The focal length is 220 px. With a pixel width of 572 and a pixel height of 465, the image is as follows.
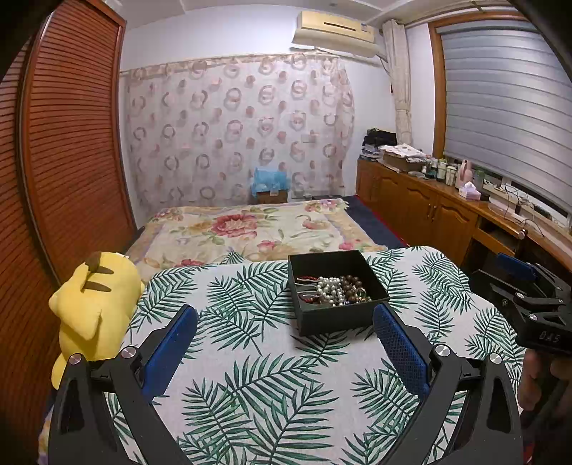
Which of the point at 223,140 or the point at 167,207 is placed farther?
the point at 167,207

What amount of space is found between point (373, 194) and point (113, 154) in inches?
85.82

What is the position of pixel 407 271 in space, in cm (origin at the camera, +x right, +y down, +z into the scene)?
(25.4, 5.9, 41.1)

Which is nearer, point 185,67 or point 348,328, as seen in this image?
point 348,328

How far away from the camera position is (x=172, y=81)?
1437 millimetres

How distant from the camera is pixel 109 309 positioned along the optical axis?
42.7 centimetres

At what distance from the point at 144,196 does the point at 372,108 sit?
8.547 feet

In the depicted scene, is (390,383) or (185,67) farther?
(185,67)

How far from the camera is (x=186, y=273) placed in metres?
0.41

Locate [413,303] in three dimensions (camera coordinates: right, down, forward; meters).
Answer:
(0.225, 0.106, 0.333)

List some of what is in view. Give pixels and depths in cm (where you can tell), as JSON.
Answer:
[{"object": "floral blanket", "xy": [250, 229], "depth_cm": 120.7}, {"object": "yellow plush toy", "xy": [94, 307]}, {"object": "slatted wooden wardrobe", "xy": [72, 143]}, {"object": "palm-leaf cloth", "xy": [250, 357], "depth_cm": 26.0}, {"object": "black open box", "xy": [339, 317], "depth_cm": 27.6}, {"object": "wooden sideboard", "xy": [429, 203], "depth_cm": 134.4}]

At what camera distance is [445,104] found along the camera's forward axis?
1.29 metres

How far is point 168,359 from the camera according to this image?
73mm

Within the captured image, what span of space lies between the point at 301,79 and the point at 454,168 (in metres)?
1.60

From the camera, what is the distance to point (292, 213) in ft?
4.55

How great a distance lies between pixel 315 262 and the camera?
0.38 metres

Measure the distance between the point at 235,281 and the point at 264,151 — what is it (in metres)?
1.90

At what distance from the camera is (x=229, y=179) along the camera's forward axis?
205.5 cm
